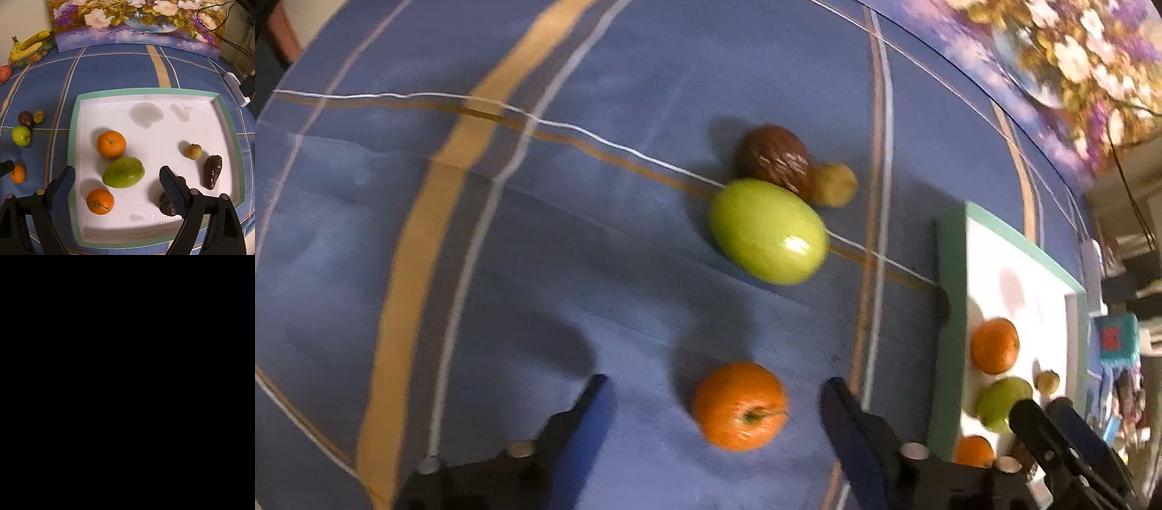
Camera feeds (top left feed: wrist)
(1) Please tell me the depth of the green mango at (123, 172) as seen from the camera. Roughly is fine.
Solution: About 5 inches
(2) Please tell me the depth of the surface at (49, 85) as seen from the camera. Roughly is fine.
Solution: About 9 inches
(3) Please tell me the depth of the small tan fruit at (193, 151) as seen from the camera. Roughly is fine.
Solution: About 6 inches
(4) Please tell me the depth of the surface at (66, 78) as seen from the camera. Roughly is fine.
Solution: About 9 inches
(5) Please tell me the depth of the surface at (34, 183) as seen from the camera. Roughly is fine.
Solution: About 6 inches
